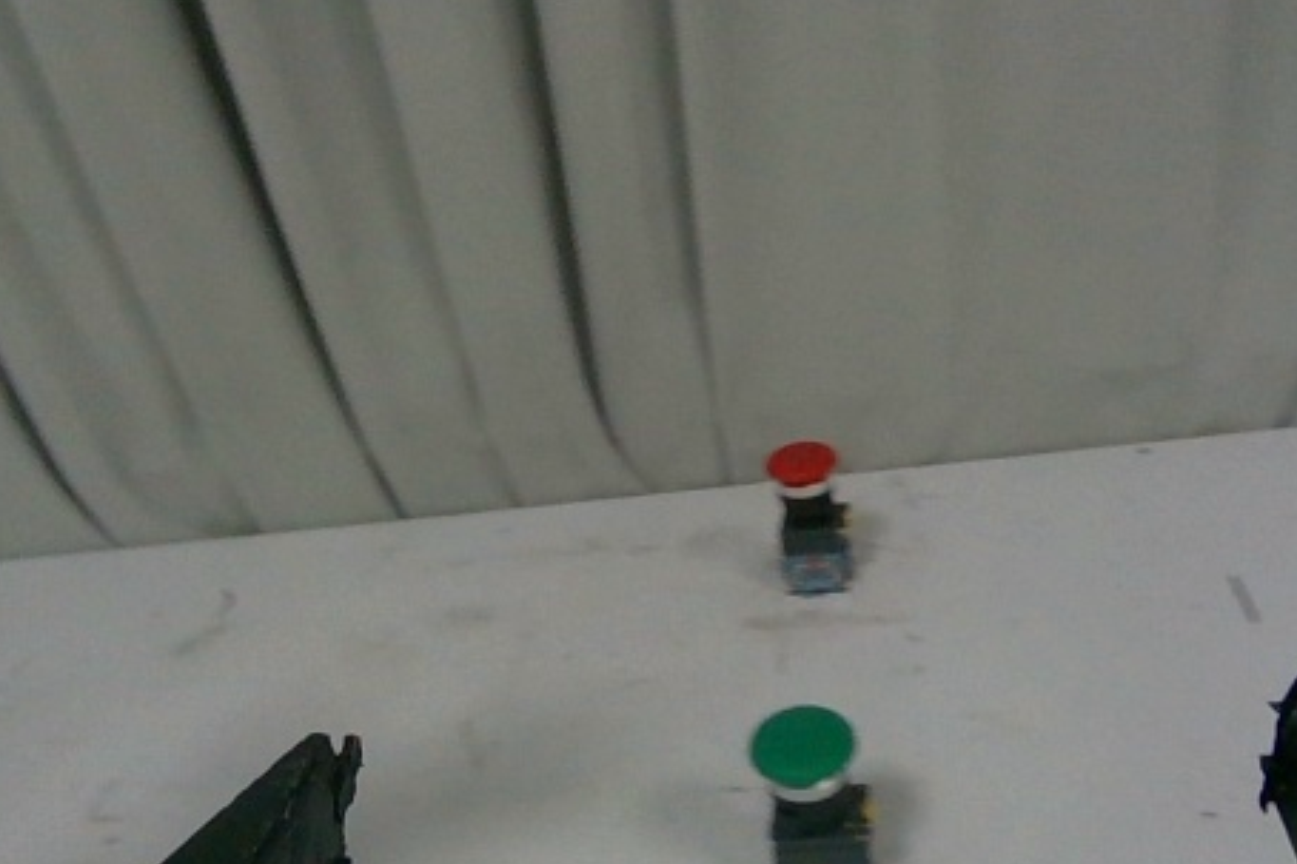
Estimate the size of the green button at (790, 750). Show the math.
Actual size ~ 3.8 cm
Endpoints: (753, 765), (851, 726)
Size in pixels = sqrt((851 - 753)**2 + (765 - 726)**2) = 105 px
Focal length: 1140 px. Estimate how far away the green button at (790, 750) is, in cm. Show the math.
Depth = focal length * actual size / size in pixels = 1140 * 3.8 / 105 = 41.3 cm
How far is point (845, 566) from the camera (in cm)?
59.5
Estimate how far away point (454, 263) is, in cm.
63.7
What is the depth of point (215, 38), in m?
0.59
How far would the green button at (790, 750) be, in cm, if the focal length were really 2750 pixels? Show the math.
Depth = focal length * actual size / size in pixels = 2750 * 3.8 / 105 = 99.5 cm
